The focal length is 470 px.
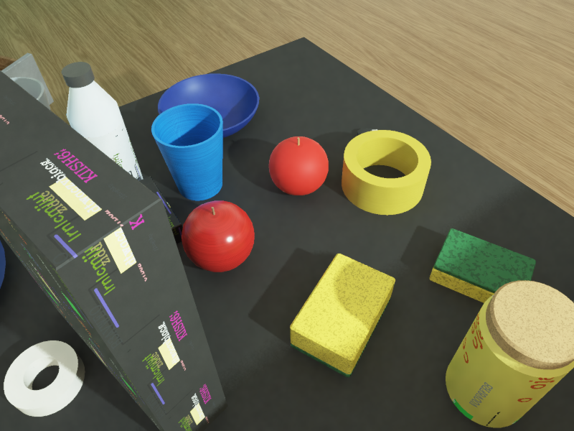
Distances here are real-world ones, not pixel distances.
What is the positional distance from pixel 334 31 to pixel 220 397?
207.3 centimetres

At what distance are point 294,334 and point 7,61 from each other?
1027 mm

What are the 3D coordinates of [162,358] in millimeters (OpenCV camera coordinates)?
(-79, 91, 299)

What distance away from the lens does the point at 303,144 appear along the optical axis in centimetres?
56.8

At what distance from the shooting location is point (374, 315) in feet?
1.462

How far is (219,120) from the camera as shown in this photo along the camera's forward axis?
0.555 m

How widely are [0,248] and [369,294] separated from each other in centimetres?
41.5

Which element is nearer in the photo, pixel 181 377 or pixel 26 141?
pixel 26 141

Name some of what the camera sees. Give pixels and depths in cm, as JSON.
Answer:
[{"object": "jar", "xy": [512, 353], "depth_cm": 32.8}, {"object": "bottle", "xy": [98, 117], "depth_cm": 51.9}, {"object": "sponge", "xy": [478, 266], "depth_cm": 49.4}]

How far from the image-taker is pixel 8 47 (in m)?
2.158

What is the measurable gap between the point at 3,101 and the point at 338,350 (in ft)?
1.051

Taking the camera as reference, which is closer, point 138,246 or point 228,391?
point 138,246

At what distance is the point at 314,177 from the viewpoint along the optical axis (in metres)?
0.565

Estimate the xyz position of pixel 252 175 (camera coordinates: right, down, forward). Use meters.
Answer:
(-0.047, -0.054, 0.633)

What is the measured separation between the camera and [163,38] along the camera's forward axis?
2.183m

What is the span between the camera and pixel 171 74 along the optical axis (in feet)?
6.499

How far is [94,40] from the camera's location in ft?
7.159

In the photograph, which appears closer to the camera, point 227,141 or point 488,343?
point 488,343
